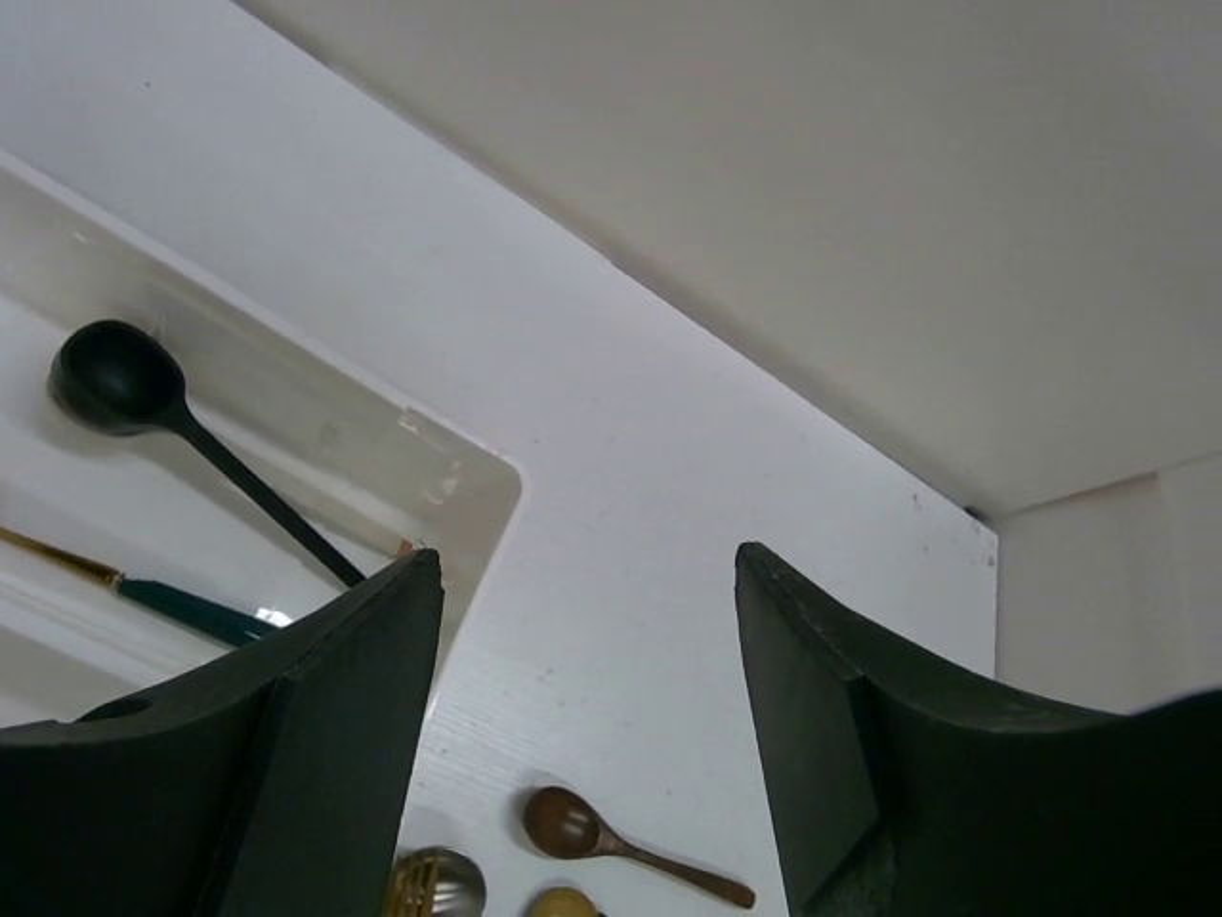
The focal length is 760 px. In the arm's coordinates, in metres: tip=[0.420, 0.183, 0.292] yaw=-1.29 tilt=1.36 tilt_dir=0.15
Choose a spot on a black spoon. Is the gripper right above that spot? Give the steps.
Black spoon: at (115, 373)
Where the gripper would land: (322, 715)
Gap right in the picture ≈ -0.113 m
Gap up in the picture ≈ 0.124 m
Picture right, in the arm's axes = (cos(yaw), sin(yaw)) = (cos(-1.29), sin(-1.29)) = (0.277, -0.961)
Picture up, in the arm's axes = (-sin(yaw), cos(yaw)) = (0.961, 0.277)
Move = gap right × picture right + gap up × picture up = -0.113 × (0.277, -0.961) + 0.124 × (0.961, 0.277) = (0.088, 0.143) m
Target = tip + move = (0.420, 0.183) + (0.088, 0.143) = (0.508, 0.326) m
Length of the move = √(0.088² + 0.143²) = 0.168 m
Lined up (within 0.02 m)? 0.168 ≥ 0.02, so no
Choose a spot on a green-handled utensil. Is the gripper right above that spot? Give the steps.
Green-handled utensil: at (191, 616)
Where the gripper would land: (322, 715)
Gap right in the picture ≈ -0.063 m
Gap up in the picture ≈ 0.037 m
Picture right, in the arm's axes = (cos(yaw), sin(yaw)) = (cos(-1.29), sin(-1.29)) = (0.277, -0.961)
Picture up, in the arm's axes = (-sin(yaw), cos(yaw)) = (0.961, 0.277)
Move = gap right × picture right + gap up × picture up = -0.063 × (0.277, -0.961) + 0.037 × (0.961, 0.277) = (0.018, 0.071) m
Target = tip + move = (0.420, 0.183) + (0.018, 0.071) = (0.438, 0.254) m
Length of the move = √(0.018² + 0.071²) = 0.073 m
Lined up (within 0.02 m)? 0.073 ≥ 0.02, so no
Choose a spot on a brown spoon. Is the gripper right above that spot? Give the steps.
Brown spoon: at (573, 826)
Where the gripper would land: (322, 715)
Gap right in the picture ≈ 0.127 m
Gap up in the picture ≈ -0.049 m
Picture right, in the arm's axes = (cos(yaw), sin(yaw)) = (cos(-1.29), sin(-1.29)) = (0.277, -0.961)
Picture up, in the arm's axes = (-sin(yaw), cos(yaw)) = (0.961, 0.277)
Move = gap right × picture right + gap up × picture up = 0.127 × (0.277, -0.961) + (-0.049) × (0.961, 0.277) = (-0.012, -0.136) m
Target = tip + move = (0.420, 0.183) + (-0.012, -0.136) = (0.408, 0.047) m
Length of the move = √((-0.012)² + (-0.136)²) = 0.137 m
Lined up (within 0.02 m)? 0.137 ≥ 0.02, so no
